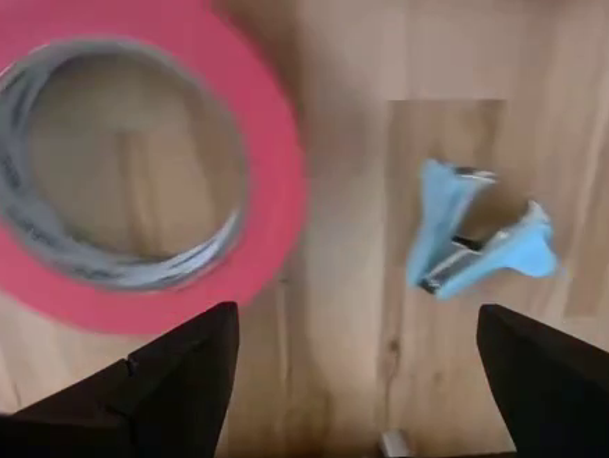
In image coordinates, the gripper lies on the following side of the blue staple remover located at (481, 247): left.
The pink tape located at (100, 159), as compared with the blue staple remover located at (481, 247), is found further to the left in the image.
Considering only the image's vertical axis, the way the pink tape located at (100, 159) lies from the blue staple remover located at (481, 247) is up.
